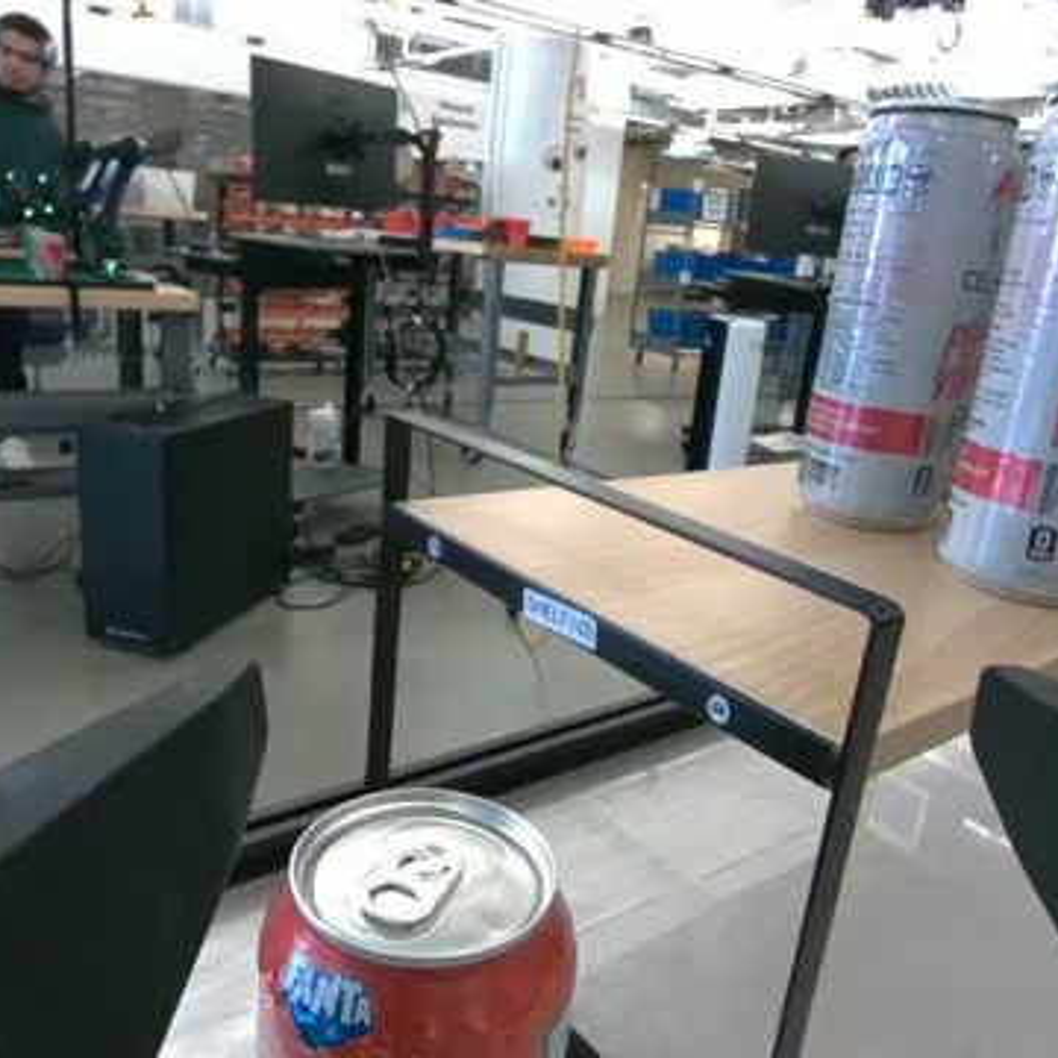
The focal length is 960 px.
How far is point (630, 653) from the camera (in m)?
0.255
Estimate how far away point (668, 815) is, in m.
0.446
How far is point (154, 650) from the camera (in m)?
2.351
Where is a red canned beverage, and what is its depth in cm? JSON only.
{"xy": [415, 968], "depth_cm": 16.9}
